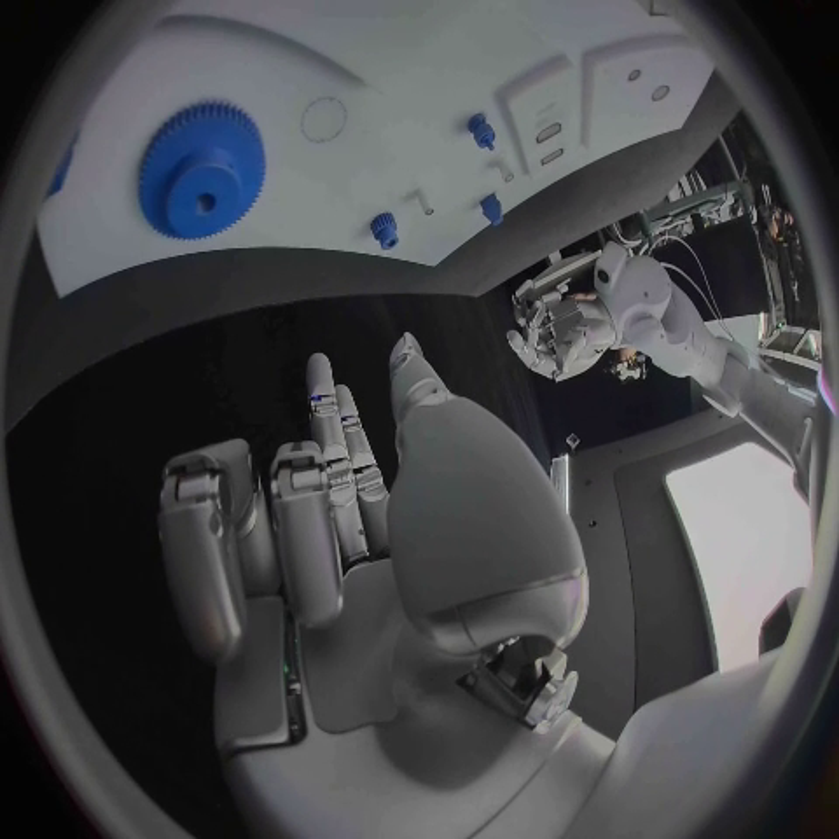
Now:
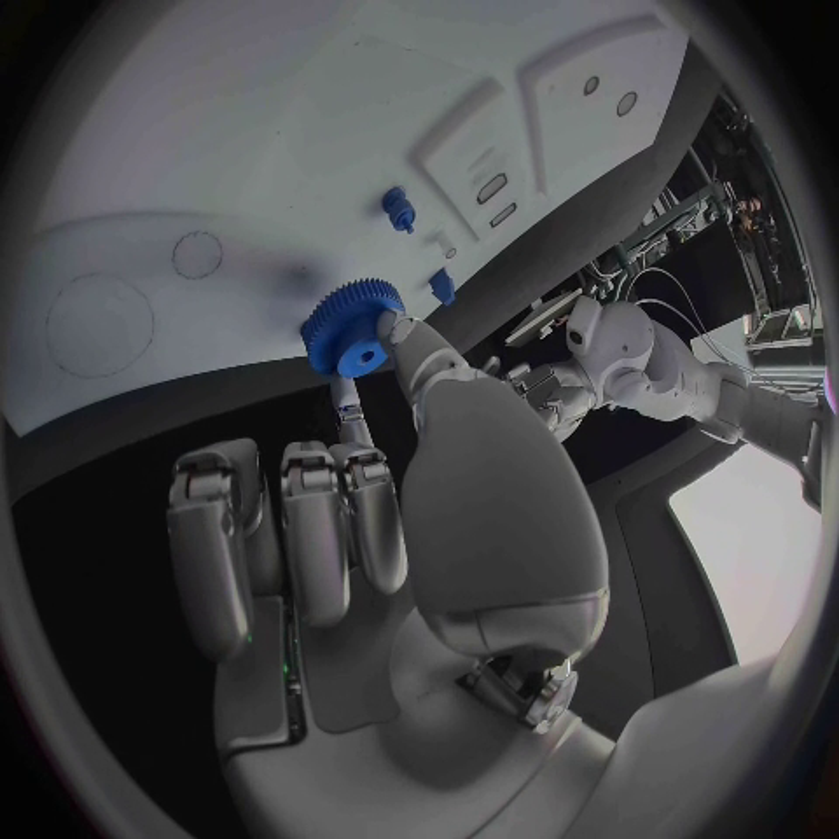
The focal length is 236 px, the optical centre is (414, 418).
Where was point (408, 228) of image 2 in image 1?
[489, 145]
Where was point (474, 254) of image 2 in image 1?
[523, 185]
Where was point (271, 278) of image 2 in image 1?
[369, 163]
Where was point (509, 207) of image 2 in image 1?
[558, 151]
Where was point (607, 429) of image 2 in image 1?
[614, 396]
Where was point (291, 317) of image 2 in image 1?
[369, 206]
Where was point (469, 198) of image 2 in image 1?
[531, 136]
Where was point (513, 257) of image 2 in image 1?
[549, 198]
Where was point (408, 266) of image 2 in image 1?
[469, 184]
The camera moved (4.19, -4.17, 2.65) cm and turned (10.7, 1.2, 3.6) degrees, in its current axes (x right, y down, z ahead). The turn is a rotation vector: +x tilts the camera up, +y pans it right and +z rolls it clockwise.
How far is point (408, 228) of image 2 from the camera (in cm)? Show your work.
In image 1: (489, 145)
Lens distortion: too large to triangulate
Estimated depth ≈ 10.9 cm
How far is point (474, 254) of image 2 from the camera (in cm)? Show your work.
In image 1: (523, 185)
Lens distortion: too large to triangulate
Estimated depth ≈ 20.8 cm
